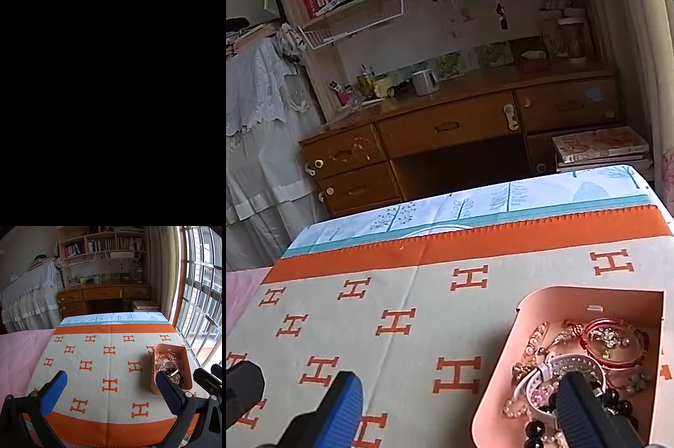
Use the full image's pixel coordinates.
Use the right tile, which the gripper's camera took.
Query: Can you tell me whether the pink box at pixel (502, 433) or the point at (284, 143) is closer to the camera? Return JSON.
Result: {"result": "pink box at pixel (502, 433)"}
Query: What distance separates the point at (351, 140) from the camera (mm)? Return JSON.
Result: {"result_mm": 1387}
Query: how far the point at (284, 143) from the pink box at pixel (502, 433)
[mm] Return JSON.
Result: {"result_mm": 1505}
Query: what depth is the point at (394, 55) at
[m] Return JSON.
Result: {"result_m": 1.695}
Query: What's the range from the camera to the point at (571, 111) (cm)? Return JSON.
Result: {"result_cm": 116.9}
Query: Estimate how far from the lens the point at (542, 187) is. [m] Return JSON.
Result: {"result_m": 0.637}
